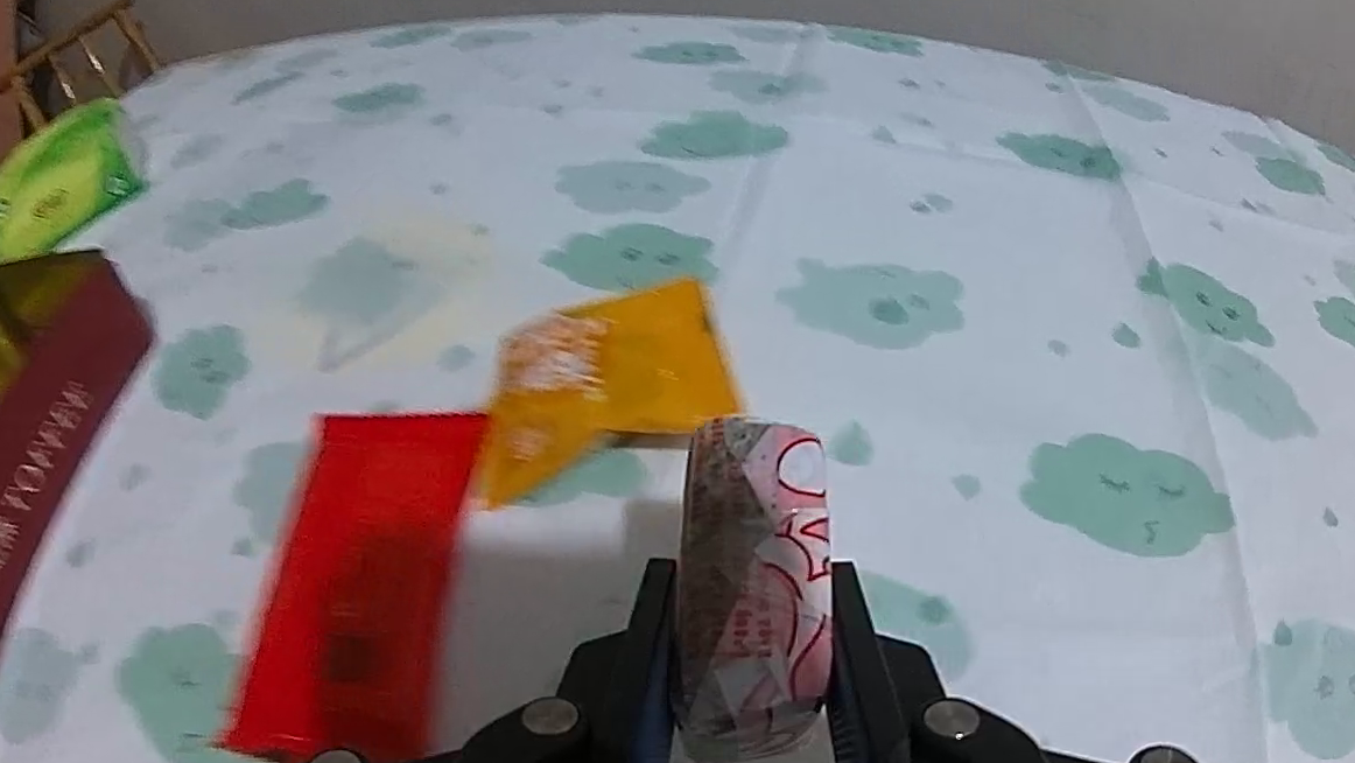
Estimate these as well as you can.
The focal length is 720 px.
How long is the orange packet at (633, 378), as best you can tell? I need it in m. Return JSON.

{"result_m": 0.073}

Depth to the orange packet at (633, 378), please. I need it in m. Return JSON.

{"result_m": 0.194}

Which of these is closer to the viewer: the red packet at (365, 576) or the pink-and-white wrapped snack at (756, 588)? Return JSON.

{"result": "pink-and-white wrapped snack"}

